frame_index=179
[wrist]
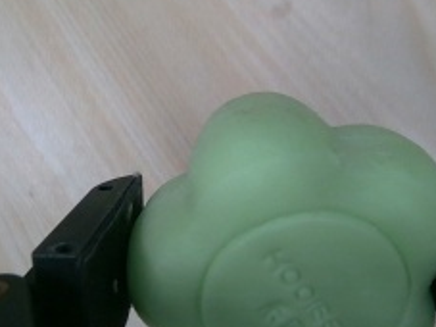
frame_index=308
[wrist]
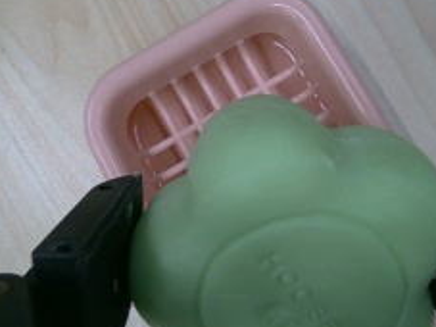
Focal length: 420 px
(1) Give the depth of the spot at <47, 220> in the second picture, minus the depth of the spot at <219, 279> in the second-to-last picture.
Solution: 3.9 inches
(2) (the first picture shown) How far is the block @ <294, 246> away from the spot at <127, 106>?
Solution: About 4.4 inches
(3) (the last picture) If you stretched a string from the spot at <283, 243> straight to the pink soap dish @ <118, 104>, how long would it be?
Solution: About 3.4 inches
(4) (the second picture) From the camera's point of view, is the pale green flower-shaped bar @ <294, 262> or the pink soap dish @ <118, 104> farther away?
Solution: The pink soap dish
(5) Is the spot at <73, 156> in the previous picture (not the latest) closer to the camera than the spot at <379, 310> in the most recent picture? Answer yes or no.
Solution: No
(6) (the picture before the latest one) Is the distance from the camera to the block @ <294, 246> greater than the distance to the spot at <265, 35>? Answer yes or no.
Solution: No
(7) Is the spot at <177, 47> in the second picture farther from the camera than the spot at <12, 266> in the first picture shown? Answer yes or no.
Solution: No
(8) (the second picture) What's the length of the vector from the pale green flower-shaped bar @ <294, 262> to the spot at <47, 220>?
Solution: About 5.1 inches
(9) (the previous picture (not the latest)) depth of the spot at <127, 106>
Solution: About 6.4 inches
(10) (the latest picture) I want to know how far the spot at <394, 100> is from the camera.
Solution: About 6.2 inches
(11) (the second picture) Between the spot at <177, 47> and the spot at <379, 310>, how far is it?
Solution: About 3.9 inches
